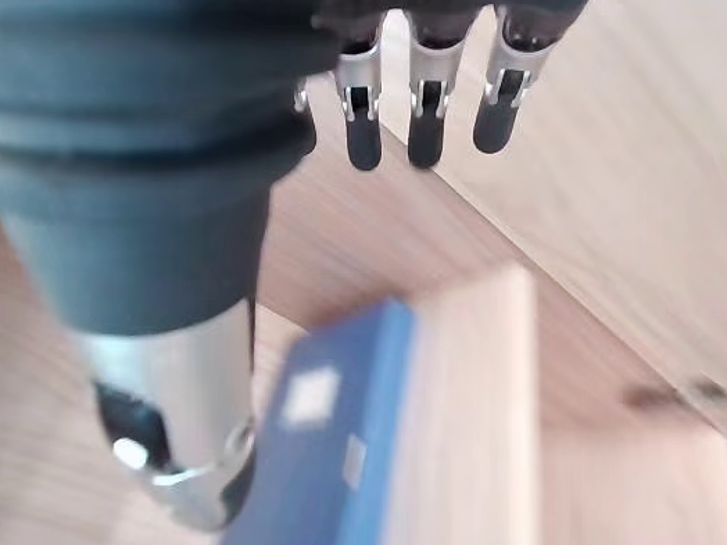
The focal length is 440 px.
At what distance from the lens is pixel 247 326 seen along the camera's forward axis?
70 millimetres

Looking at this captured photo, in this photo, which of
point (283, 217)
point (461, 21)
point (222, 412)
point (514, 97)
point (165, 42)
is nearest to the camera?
point (165, 42)

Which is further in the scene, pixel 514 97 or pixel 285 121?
pixel 514 97

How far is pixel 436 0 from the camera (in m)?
0.071

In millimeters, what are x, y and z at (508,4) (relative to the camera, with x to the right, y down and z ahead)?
(24, -46, 76)

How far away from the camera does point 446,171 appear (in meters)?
0.360

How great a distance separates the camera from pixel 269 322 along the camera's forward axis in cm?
48.8

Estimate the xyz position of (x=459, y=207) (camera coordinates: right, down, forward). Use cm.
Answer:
(8.0, -5.5, 37.3)

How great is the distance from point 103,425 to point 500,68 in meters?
0.140

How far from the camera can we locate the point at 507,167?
355 mm

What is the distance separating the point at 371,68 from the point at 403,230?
249 millimetres

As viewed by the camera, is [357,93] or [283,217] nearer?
[357,93]

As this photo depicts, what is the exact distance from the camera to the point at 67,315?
5.8 centimetres

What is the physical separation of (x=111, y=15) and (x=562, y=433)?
56.9 centimetres

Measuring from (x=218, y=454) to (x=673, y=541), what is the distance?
527mm

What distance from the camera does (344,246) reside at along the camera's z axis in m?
0.418

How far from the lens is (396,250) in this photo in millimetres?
412

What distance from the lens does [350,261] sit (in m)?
0.433

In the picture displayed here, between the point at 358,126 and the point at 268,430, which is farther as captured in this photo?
the point at 268,430

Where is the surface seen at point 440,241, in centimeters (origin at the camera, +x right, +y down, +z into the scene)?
(6.8, -2.7, 39.5)

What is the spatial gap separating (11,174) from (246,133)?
0.086 ft

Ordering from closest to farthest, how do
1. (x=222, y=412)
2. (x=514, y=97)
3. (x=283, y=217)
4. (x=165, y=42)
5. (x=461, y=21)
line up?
1. (x=165, y=42)
2. (x=222, y=412)
3. (x=461, y=21)
4. (x=514, y=97)
5. (x=283, y=217)

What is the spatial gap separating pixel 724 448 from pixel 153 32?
1.836 ft
